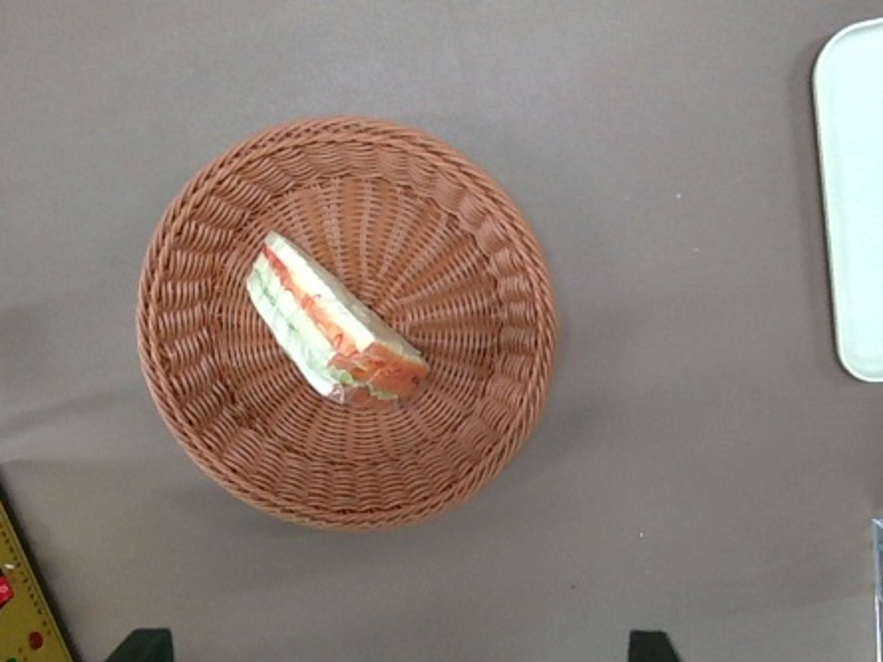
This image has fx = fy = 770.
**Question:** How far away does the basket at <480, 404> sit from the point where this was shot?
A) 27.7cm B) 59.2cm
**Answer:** B

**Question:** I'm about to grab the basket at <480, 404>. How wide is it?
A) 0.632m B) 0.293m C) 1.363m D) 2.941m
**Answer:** B

